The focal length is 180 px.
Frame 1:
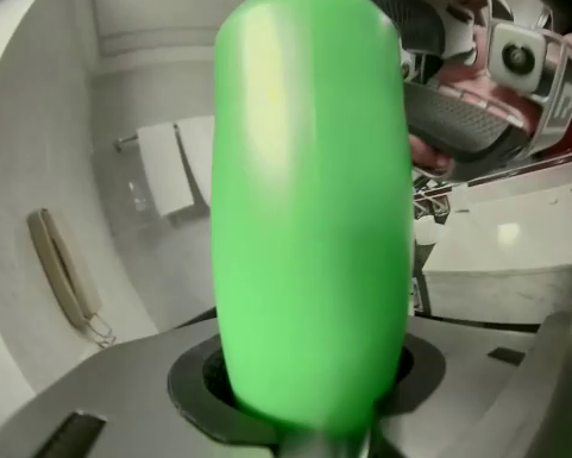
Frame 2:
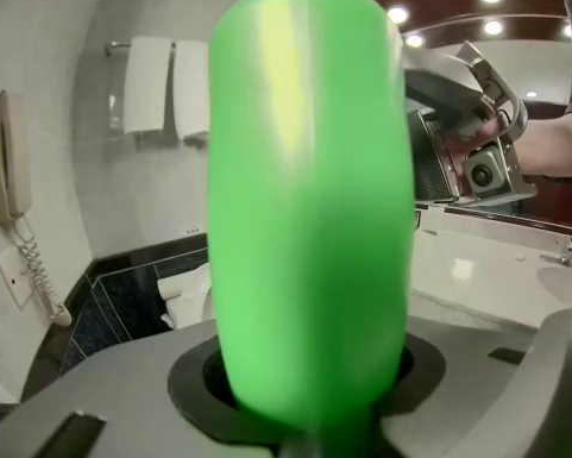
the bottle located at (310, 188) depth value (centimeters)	4
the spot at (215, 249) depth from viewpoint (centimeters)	6
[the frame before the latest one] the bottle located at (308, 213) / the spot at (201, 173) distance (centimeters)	71
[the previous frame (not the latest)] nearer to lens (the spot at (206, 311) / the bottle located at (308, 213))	bottle located at (308, 213)
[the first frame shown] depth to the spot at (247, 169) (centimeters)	5
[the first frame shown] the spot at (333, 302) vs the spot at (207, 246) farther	spot at (207, 246)
